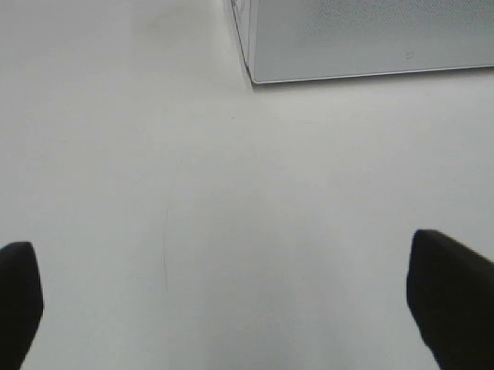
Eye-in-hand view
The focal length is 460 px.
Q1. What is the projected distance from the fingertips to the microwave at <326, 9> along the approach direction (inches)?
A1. Ignoring sideways offset, the microwave at <326, 9> is ahead of the fingertips along the gripper's axis by 15.0 in.

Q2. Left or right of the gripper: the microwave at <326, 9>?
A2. To center on the microwave at <326, 9>, the arm must translate right.

